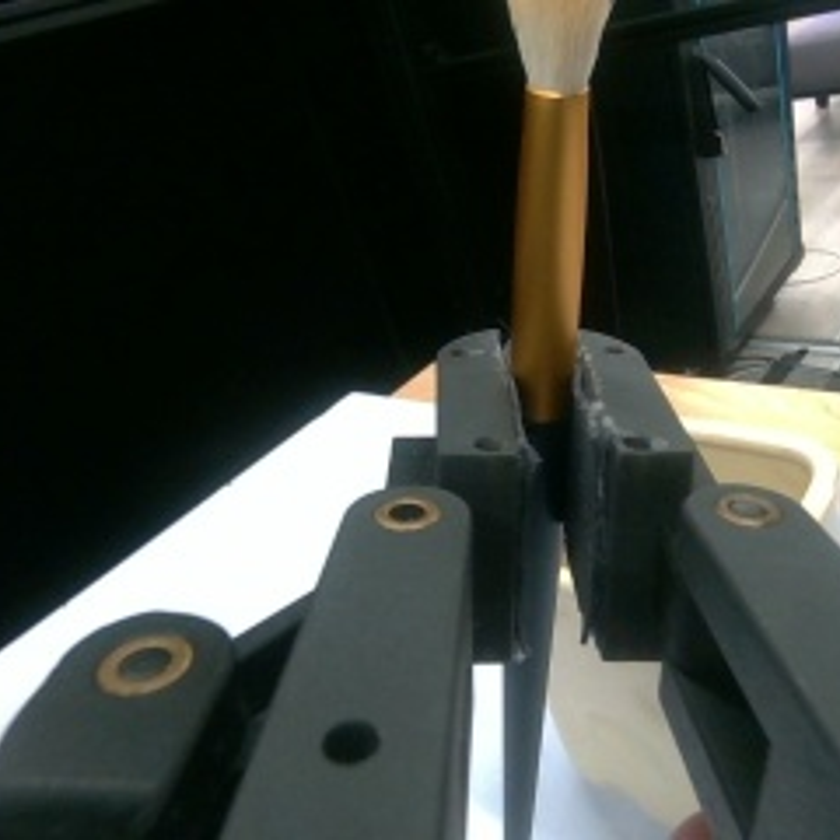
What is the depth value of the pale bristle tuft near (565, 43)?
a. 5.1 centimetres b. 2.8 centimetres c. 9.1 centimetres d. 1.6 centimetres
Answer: c
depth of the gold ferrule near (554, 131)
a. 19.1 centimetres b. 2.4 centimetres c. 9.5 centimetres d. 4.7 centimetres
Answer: c
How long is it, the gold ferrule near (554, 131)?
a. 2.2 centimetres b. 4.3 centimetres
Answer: b
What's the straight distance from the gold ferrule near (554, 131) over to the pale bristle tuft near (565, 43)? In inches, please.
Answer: 0.4 inches
